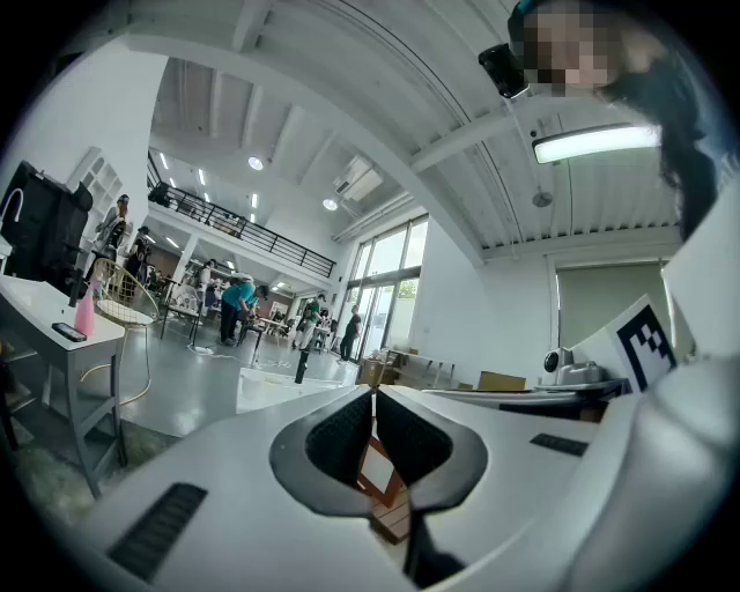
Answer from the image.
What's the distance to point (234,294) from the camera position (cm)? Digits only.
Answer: 261
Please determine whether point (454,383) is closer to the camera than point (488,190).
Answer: No
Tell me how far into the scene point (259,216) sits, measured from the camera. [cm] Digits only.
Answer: 552
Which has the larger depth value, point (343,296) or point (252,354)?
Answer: point (343,296)
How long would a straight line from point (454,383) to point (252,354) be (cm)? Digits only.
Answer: 327
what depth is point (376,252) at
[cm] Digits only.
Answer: 566
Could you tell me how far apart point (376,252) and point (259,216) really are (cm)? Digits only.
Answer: 462
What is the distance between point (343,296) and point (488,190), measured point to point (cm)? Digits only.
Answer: 518
